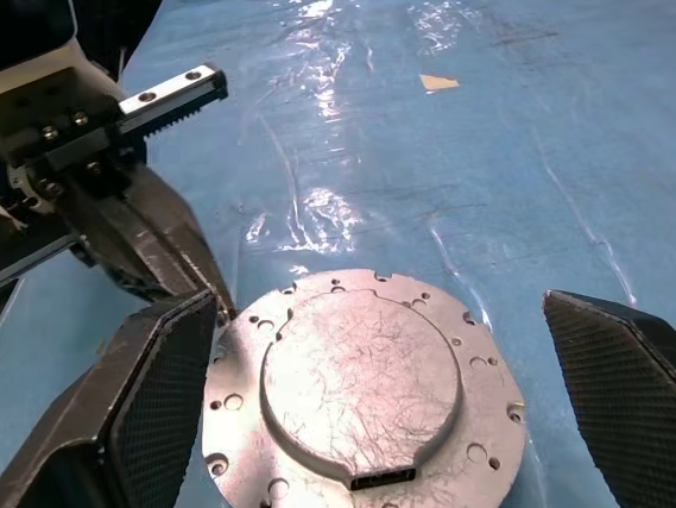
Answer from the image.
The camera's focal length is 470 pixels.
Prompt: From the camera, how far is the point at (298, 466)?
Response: Approx. 12.0 cm

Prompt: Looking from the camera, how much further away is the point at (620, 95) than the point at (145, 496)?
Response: Approx. 24.1 cm

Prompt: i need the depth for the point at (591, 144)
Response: Approx. 27.5 cm

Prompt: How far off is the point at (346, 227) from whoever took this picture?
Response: Approx. 25.4 cm

